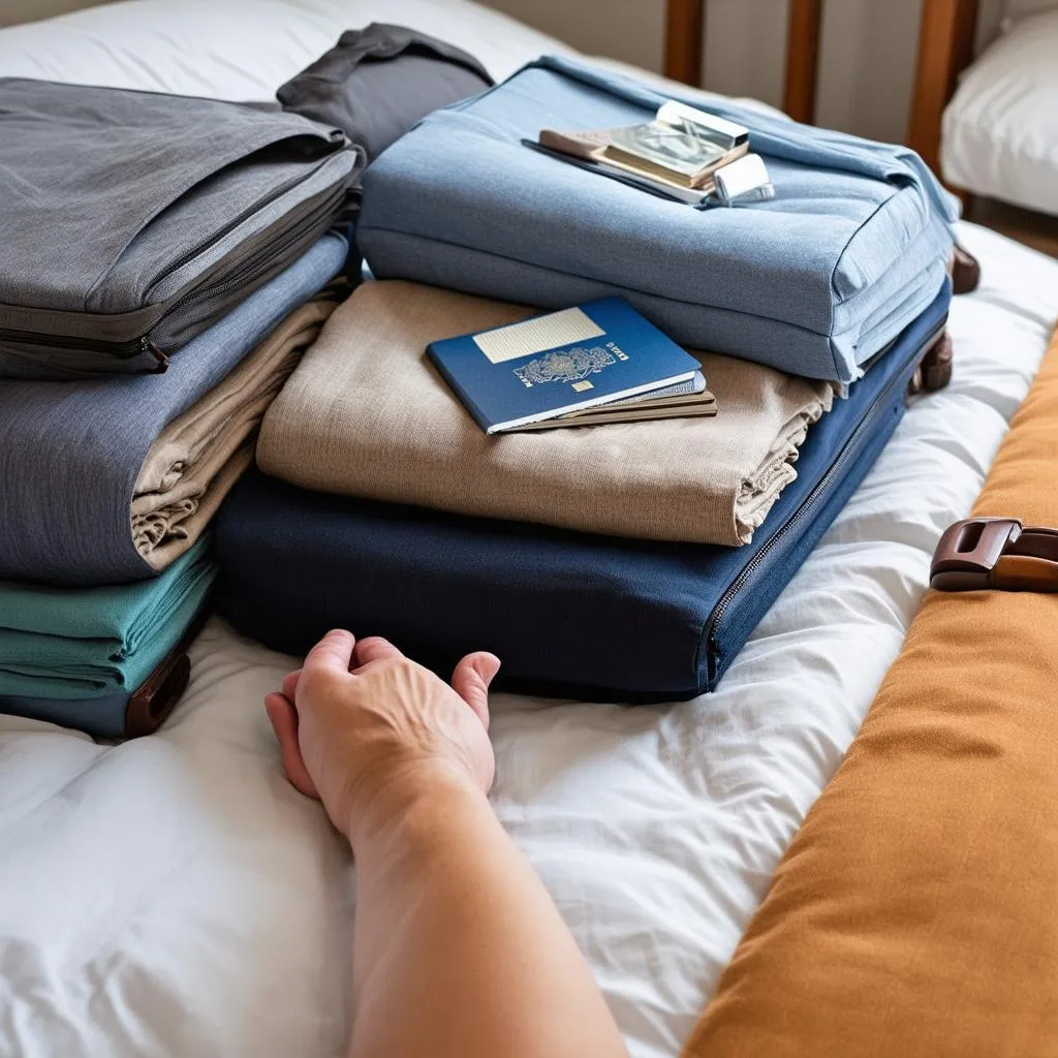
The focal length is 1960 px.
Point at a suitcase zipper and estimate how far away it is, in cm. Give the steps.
Position in the image: (809, 498)
Edges: (708, 648), (942, 320)
Size in pixels = √((942 - 708)² + (648 - 320)²) = 403 px
Actual size ≈ 23.9 cm
Depth = focal length × actual size / size in pixels = 1960 × 23.9 / 403 = 116.2 cm
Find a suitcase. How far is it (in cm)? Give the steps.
Position in the image: (545, 569)
Edges: (232, 622), (941, 379)
Size in pixels = √((941 - 232)² + (622 - 379)²) = 749 px
Actual size ≈ 42.2 cm
Depth = focal length × actual size / size in pixels = 1960 × 42.2 / 749 = 110.4 cm
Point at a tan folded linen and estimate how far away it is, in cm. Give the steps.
Position in the image: (524, 475)
Edges: (278, 399), (795, 475)
Size in pixels = √((795 - 278)² + (475 - 399)²) = 523 px
Actual size ≈ 30.0 cm
Depth = focal length × actual size / size in pixels = 1960 × 30.0 / 523 = 112.4 cm
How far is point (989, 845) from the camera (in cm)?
94.9
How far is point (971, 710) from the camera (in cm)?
103.7
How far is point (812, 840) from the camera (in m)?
0.98
